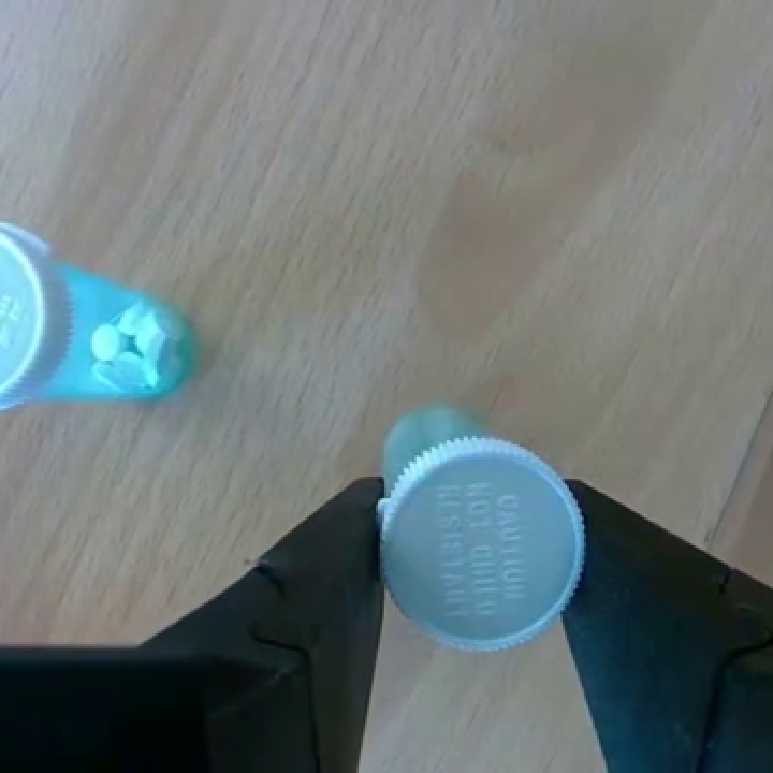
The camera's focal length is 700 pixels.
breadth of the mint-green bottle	1 inch
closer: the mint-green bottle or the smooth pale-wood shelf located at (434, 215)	The mint-green bottle
